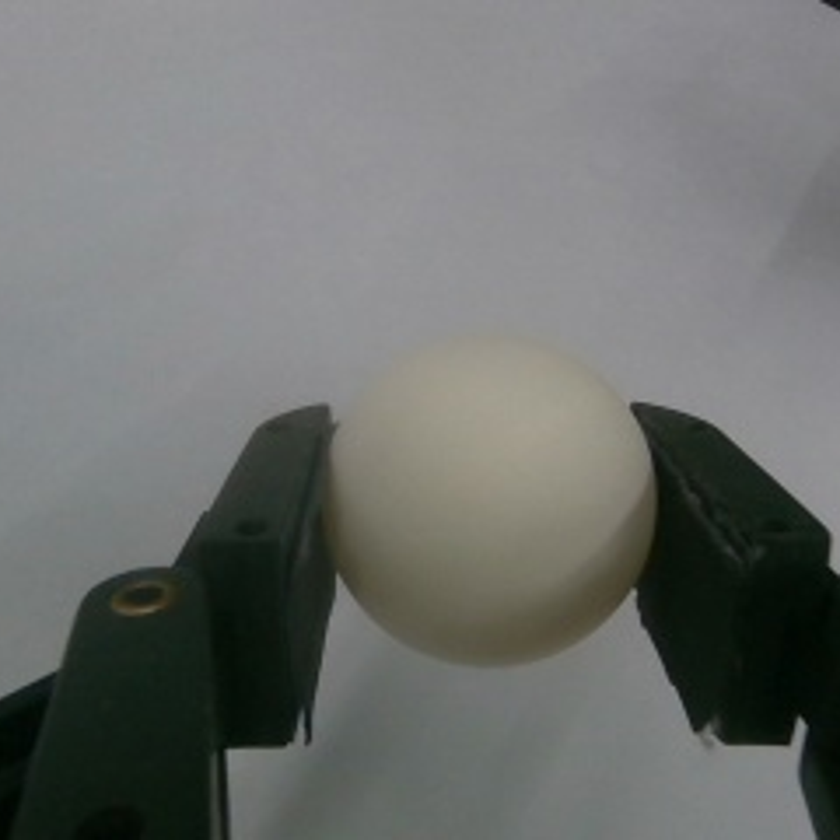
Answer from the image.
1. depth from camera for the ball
I'd estimate 7.0 centimeters.
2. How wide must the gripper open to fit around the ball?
It's about 3.3 centimeters across.
